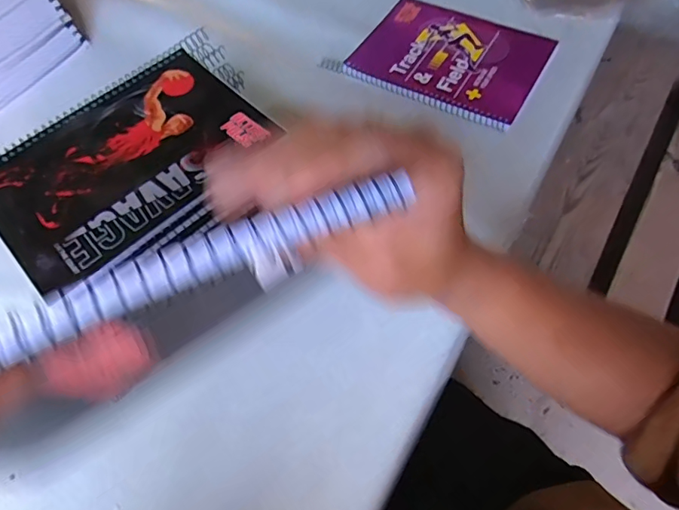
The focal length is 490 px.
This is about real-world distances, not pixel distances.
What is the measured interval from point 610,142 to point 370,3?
3.070 ft

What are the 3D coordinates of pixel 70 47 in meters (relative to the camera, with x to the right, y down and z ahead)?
(-0.314, -0.244, 0.589)

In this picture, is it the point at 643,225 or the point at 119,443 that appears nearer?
the point at 119,443

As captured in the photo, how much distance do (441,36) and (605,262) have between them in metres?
0.768

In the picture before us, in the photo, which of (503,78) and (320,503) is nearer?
(320,503)

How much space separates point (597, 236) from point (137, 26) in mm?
1003

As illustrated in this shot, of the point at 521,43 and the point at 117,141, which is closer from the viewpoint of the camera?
the point at 117,141

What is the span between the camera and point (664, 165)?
1.205 m

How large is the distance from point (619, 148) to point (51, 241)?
4.290 ft

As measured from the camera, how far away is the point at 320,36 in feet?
1.859

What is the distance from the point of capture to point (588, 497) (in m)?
0.435

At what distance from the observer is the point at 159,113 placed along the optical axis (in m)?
0.394

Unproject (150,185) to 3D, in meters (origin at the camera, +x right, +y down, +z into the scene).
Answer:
(-0.134, -0.050, 0.358)

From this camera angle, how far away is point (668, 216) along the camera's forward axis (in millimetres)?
1097

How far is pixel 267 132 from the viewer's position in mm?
373

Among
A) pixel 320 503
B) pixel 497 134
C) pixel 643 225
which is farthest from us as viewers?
pixel 643 225

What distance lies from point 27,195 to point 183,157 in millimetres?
112

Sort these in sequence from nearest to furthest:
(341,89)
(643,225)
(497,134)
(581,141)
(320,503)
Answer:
(320,503)
(497,134)
(341,89)
(643,225)
(581,141)

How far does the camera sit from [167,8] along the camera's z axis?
0.630 m

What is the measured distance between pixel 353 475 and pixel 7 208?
1.014 feet

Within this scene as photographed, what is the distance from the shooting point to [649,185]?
116.3 cm

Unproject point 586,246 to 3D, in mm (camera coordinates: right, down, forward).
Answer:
(568, -20, 1101)

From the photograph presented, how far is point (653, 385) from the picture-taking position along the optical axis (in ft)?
0.895
